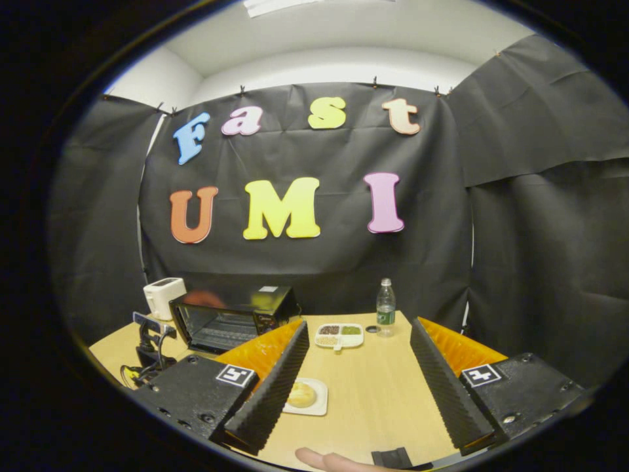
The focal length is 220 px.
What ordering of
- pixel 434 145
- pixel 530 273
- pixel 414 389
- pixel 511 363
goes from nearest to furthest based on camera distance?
pixel 511 363 → pixel 414 389 → pixel 530 273 → pixel 434 145

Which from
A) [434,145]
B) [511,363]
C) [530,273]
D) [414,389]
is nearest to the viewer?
[511,363]

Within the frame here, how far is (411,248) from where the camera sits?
91.2cm

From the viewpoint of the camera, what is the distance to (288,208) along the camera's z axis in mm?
966

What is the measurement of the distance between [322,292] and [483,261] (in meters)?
0.789

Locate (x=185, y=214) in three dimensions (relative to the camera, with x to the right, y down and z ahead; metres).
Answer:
(-0.701, -0.133, 0.972)

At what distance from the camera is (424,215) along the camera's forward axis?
35.71 inches

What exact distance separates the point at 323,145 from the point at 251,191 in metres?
0.424

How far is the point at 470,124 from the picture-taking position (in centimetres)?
71.3

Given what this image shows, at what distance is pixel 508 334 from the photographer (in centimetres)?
48.9

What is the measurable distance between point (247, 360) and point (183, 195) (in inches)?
45.77

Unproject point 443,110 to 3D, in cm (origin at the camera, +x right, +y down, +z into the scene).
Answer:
(71.5, -87.6, 86.7)

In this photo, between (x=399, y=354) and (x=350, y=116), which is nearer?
(x=399, y=354)

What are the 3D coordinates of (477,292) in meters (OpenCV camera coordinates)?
(0.778, 0.314, 0.761)

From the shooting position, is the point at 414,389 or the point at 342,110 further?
the point at 342,110

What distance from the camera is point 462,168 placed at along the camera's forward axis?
0.862m

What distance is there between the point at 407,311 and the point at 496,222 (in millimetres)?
645

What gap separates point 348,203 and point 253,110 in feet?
2.665

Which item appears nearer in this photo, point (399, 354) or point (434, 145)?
point (399, 354)

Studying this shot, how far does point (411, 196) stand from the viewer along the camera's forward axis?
903mm

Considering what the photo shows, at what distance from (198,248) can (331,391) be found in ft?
3.087

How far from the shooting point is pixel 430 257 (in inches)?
35.23

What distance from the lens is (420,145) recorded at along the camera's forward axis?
0.874 metres
